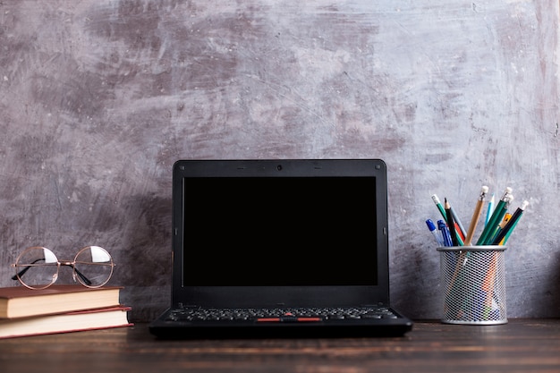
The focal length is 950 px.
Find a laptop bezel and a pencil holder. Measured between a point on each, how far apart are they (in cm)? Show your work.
Laptop bezel: pixel (279, 292), depth ≈ 122.7 cm
Pencil holder: pixel (473, 284), depth ≈ 120.9 cm
Difference in the image plane ≈ 24.8 cm
Depth difference = 122.7 - 120.9 = 1.8 cm
Total distance = sqrt(difference in the image plane^2 + depth difference^2) = sqrt(24.8^2 + 1.8^2) = 24.9 cm
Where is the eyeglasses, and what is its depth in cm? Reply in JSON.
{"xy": [49, 265], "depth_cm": 126.0}
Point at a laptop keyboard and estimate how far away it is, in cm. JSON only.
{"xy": [280, 313], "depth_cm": 116.9}
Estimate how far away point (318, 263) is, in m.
1.231
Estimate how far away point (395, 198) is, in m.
1.333
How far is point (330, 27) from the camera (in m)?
1.371
